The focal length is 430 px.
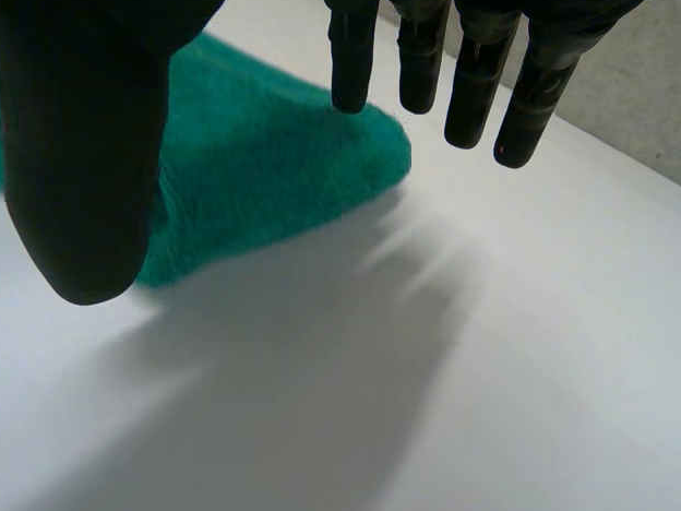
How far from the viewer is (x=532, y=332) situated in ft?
0.680

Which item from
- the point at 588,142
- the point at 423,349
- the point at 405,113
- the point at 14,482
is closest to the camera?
the point at 14,482

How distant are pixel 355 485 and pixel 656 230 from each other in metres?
0.384

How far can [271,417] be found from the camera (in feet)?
0.441

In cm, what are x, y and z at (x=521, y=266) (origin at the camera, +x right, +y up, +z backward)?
(10.4, -0.7, -24.8)

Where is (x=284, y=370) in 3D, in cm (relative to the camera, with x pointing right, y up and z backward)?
(-1.9, -3.9, -14.7)

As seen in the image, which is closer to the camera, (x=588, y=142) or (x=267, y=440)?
(x=267, y=440)

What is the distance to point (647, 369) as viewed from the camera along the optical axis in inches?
8.59

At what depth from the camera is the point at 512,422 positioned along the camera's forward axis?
0.541 ft

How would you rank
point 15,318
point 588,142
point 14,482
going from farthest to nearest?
point 588,142 > point 15,318 > point 14,482

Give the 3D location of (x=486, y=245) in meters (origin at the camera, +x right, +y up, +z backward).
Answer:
(0.085, 0.006, -0.252)

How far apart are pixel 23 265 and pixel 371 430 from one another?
128 mm

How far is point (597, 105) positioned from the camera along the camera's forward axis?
59.5cm

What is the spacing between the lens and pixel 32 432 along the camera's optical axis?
0.111 m

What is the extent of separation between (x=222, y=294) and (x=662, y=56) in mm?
645

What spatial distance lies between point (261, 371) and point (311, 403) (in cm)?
2.0

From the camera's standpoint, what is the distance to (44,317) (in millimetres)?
134

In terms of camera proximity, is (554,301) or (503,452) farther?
(554,301)

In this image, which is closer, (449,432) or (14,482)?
(14,482)

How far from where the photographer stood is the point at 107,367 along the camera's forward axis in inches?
5.07

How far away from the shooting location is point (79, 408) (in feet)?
0.388

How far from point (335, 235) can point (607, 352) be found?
149 mm
